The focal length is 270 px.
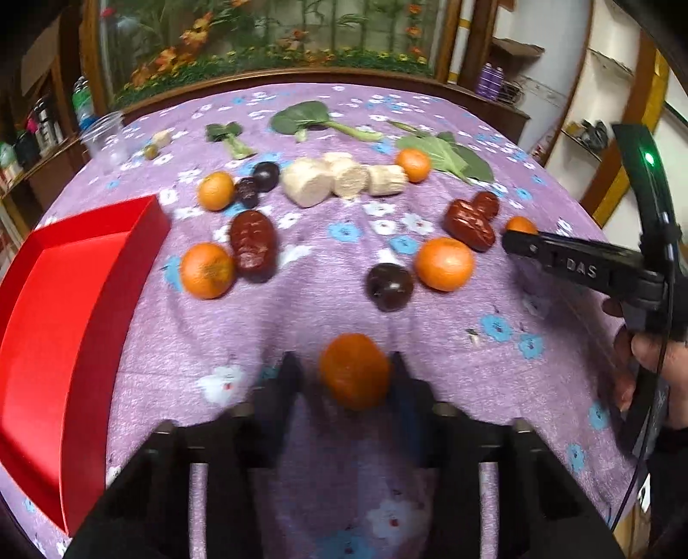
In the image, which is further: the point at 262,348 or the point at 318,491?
the point at 262,348

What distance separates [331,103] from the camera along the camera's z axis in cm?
40.2

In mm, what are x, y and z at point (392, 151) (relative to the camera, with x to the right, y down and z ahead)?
(57, -160, 272)

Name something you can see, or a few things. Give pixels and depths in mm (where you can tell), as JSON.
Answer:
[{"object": "wrinkled dark red date", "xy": [252, 245], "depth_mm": 142}, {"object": "small round orange tangerine", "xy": [355, 376], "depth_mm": 101}, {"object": "bright orange tangerine", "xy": [444, 262], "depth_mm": 142}, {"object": "dark purple plum", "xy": [389, 286], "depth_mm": 137}, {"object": "shallow red rectangular tray", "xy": [65, 323]}]

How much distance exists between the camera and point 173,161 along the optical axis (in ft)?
0.83

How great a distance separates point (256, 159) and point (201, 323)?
0.19 metres

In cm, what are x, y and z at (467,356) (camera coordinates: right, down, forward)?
(7.1, 3.8, 13.6)

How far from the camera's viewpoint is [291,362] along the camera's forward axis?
11.0 centimetres

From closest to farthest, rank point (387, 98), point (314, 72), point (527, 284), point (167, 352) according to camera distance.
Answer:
point (167, 352) < point (527, 284) < point (387, 98) < point (314, 72)

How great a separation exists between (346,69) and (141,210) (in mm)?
1235

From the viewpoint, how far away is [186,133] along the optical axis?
313 millimetres

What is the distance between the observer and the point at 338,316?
0.14 meters

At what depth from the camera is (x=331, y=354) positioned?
4.28 inches

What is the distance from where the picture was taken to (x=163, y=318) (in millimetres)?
131

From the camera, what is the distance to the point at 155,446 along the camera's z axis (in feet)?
0.18

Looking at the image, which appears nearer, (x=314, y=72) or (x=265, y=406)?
(x=265, y=406)

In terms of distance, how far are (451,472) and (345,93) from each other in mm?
634

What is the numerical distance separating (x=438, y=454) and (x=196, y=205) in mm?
238
